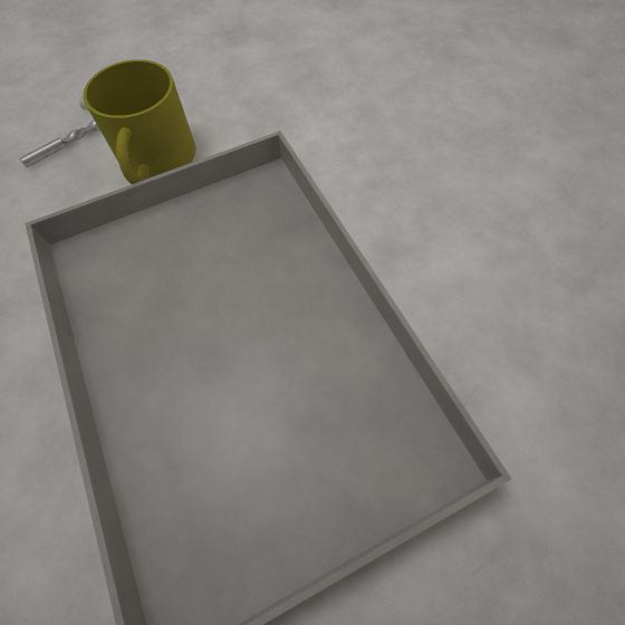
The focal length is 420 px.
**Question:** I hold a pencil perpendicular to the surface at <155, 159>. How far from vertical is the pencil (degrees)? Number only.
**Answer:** 90

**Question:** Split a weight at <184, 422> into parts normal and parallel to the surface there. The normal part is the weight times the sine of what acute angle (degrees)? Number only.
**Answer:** 90

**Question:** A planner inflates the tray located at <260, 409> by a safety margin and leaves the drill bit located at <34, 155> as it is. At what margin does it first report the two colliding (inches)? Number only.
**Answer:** 4.5

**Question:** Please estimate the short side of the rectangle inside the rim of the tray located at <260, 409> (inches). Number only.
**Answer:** 9.8

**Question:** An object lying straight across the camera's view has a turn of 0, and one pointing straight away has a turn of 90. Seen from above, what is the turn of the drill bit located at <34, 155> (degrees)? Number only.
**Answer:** 41

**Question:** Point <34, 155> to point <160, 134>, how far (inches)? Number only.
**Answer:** 6.5

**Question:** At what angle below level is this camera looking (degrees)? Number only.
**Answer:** 63

